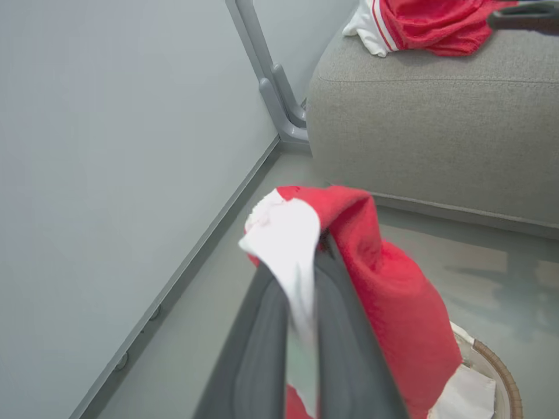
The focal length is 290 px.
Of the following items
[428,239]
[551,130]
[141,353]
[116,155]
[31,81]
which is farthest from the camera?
[141,353]

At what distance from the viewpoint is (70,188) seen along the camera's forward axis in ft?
1.428

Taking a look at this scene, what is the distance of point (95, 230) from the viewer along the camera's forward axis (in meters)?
0.479

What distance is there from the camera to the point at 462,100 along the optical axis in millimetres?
343

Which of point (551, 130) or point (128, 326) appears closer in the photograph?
point (551, 130)

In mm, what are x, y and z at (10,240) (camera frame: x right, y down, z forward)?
(-367, 42, 387)

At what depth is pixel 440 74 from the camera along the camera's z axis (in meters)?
0.352

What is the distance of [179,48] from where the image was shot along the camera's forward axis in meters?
0.521

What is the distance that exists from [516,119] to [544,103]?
0.032m

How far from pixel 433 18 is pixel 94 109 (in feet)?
1.629

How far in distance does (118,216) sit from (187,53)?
330mm

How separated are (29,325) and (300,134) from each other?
695 mm

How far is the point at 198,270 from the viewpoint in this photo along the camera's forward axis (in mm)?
717

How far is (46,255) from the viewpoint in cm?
42.8

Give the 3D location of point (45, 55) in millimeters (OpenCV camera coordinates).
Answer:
(-313, -206, 369)

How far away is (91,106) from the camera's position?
0.429m

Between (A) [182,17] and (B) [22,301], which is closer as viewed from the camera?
(B) [22,301]

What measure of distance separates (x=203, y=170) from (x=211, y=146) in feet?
0.188

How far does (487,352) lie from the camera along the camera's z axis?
1.025 feet

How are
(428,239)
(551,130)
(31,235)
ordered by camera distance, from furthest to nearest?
(428,239), (31,235), (551,130)

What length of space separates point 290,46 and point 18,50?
24.68 inches

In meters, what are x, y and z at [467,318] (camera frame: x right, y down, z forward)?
(0.322, 0.186, 0.464)

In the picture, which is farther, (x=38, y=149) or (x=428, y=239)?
(x=428, y=239)
